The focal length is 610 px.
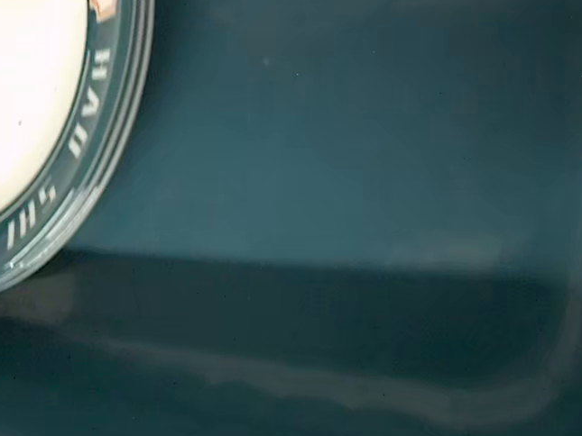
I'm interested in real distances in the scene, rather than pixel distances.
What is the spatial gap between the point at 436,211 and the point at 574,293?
0.128ft

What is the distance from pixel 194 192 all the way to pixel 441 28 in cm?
9.1

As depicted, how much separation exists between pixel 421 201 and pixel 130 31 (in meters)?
0.101

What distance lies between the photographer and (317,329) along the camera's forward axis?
20.9cm

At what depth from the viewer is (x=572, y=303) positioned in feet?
0.627

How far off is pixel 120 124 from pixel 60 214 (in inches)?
1.37

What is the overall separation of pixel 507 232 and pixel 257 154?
3.00 inches

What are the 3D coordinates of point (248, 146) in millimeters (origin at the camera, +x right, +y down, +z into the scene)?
(-17, -23, 214)

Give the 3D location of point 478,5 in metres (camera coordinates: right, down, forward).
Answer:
(0.050, -0.058, 0.199)

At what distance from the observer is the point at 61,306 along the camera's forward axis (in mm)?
231

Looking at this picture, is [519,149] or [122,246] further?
[122,246]

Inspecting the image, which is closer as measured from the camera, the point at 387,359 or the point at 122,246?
the point at 387,359

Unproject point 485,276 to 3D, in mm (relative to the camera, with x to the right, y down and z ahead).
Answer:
(52, 16, 198)

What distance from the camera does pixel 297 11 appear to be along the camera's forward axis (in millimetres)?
211

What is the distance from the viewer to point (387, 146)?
0.204 meters

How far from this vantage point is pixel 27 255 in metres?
0.195

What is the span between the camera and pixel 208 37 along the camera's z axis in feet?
0.713

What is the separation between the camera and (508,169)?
0.644 feet

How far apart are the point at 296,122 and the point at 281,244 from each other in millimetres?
39

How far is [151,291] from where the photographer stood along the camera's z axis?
0.731 feet
